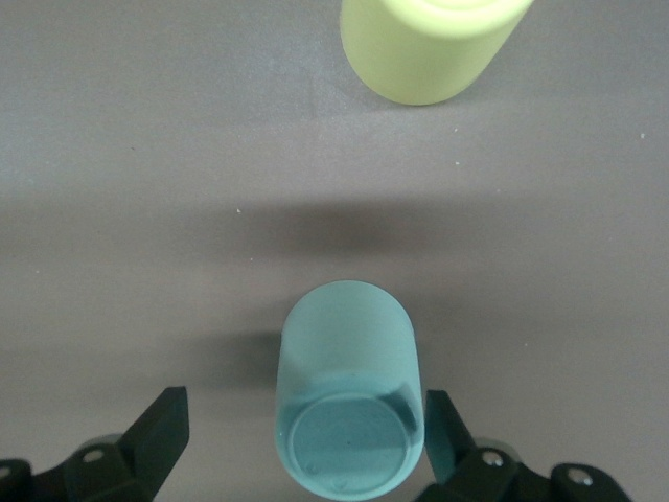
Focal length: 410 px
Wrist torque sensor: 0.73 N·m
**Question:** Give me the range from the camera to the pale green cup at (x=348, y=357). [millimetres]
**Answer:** 152 mm

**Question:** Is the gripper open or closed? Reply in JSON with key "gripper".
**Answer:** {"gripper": "open"}

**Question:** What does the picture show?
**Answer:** A black gripper's two fingers are on either side of a light blue cup on a grey surface, with a yellow-green cup at the top edge.

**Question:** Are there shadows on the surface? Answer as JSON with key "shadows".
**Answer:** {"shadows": true}

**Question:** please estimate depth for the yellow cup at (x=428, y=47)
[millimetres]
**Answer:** 130 mm

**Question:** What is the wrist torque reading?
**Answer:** The wrist torque reads 0.73 N·m.

